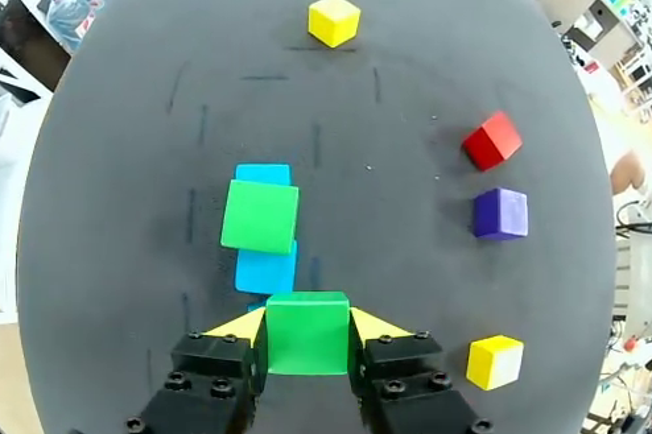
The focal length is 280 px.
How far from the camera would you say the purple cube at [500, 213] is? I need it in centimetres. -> 14.8 centimetres.
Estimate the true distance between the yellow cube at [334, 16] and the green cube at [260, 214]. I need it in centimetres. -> 16.4 centimetres.
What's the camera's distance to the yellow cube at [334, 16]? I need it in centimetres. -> 17.5 centimetres.
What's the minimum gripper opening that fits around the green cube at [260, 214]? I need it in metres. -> 0.031 metres.
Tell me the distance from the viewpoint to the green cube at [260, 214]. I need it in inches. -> 4.6 inches.
